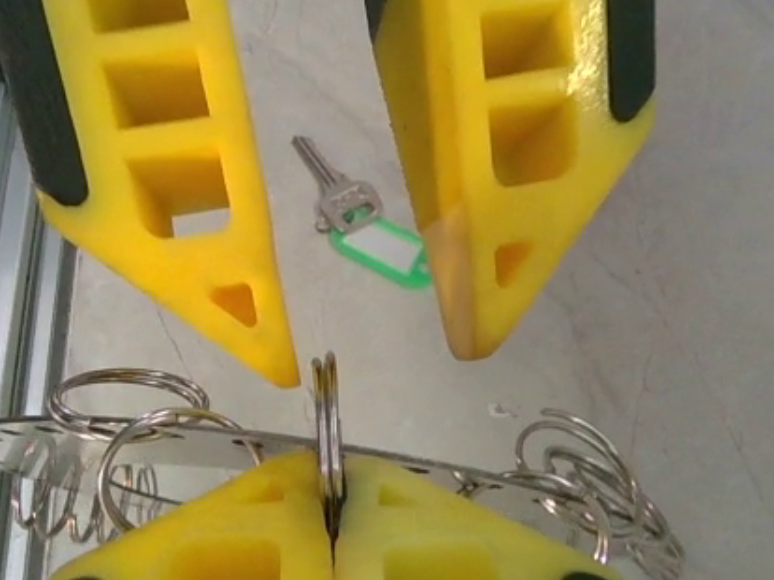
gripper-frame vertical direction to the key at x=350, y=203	down
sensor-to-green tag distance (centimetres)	30.5
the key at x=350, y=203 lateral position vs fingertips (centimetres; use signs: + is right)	1.1
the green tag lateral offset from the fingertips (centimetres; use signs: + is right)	2.8
